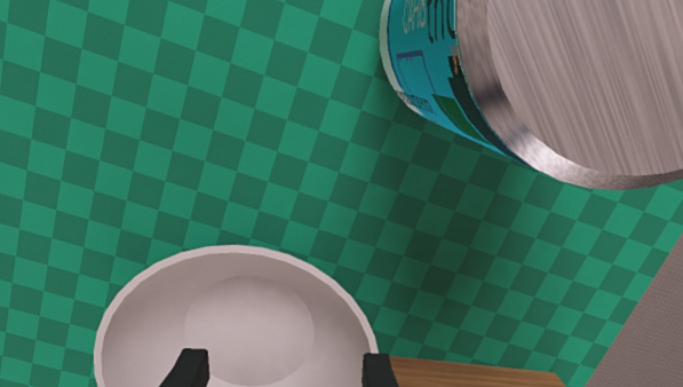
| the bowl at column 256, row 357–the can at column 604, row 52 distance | 19.4 cm |
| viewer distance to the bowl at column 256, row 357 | 21.6 cm |
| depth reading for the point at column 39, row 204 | 19.3 cm |
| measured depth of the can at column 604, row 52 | 8.1 cm |
